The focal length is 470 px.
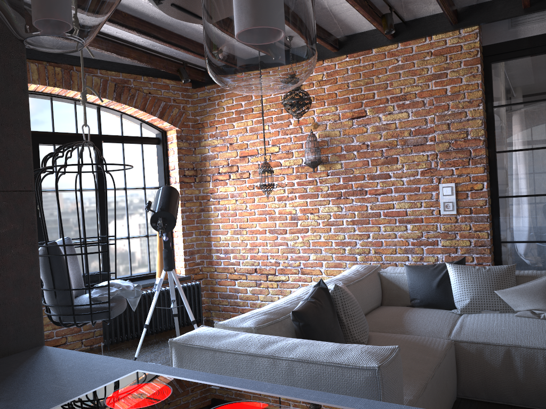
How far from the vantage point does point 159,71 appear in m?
4.96

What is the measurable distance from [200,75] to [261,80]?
4.49m

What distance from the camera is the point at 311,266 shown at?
4605 mm

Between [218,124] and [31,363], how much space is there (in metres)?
3.99

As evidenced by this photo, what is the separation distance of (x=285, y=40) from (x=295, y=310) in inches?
74.2

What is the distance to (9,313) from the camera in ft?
4.73

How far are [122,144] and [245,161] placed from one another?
1307 millimetres

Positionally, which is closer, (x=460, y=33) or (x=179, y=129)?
(x=460, y=33)

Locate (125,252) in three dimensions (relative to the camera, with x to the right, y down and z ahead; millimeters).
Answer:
(-12790, 3860, 40872)

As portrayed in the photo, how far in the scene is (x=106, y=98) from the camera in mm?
4580

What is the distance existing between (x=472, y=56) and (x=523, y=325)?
214 cm

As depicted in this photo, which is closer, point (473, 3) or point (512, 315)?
point (512, 315)

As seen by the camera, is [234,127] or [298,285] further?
[234,127]

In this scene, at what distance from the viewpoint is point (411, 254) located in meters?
4.11

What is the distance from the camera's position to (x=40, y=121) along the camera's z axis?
126 ft

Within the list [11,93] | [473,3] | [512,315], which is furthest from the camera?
[473,3]

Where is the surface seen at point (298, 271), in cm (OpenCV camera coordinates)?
(26, 63, 468)

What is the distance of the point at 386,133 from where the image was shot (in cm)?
418

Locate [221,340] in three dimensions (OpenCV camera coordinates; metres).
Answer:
(-0.23, 0.60, 2.14)

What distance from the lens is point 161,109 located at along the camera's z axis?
16.3 feet

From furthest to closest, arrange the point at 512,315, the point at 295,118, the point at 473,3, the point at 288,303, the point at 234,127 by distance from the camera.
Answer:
the point at 234,127, the point at 295,118, the point at 473,3, the point at 512,315, the point at 288,303

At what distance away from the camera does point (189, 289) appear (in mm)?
4917

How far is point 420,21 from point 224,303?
11.1 feet
